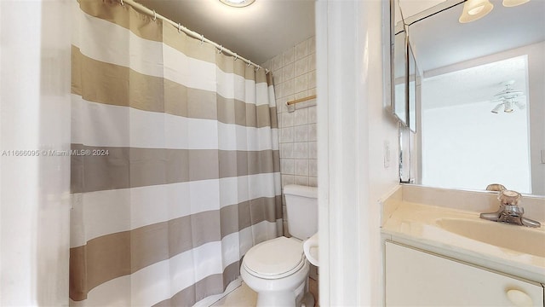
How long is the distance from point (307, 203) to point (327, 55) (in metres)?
1.11

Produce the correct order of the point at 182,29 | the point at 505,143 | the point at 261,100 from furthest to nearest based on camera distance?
1. the point at 261,100
2. the point at 182,29
3. the point at 505,143

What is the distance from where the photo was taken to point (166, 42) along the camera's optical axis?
1.12m

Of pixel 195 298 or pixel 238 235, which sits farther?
pixel 238 235

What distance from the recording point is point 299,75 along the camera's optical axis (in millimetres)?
1631

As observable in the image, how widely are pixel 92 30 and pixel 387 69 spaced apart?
127cm

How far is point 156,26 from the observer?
1081 millimetres

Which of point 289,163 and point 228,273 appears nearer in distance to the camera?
point 228,273

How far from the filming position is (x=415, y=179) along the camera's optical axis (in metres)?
1.08

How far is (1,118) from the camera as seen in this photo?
0.87 feet

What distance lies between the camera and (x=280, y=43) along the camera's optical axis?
161cm

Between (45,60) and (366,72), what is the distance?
0.69m

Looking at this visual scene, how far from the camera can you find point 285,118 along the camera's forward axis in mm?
1738

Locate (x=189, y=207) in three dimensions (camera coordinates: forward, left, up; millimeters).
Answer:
(1197, 512, -333)

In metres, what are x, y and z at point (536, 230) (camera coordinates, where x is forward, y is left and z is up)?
(0.68, -0.92, -0.27)

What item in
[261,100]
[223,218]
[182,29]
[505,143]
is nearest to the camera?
[505,143]

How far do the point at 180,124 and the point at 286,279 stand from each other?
3.49 feet

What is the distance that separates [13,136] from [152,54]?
0.98 meters

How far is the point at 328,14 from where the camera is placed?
1.73 ft

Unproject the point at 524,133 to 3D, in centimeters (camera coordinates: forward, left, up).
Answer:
(86, -111, 9)

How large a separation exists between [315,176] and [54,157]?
1.40 m

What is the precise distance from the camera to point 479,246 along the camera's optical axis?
557mm

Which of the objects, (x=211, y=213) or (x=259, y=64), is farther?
(x=259, y=64)
